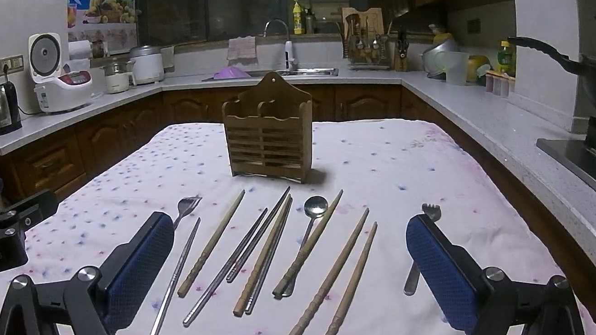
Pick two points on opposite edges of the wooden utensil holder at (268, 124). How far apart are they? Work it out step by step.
Actual size ≈ 18.8 cm
Edges: (267, 74), (267, 175)
Size in the image = 175 − 74 = 101 px
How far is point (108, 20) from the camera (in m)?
1.840
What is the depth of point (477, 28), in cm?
136.0
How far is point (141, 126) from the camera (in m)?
1.469
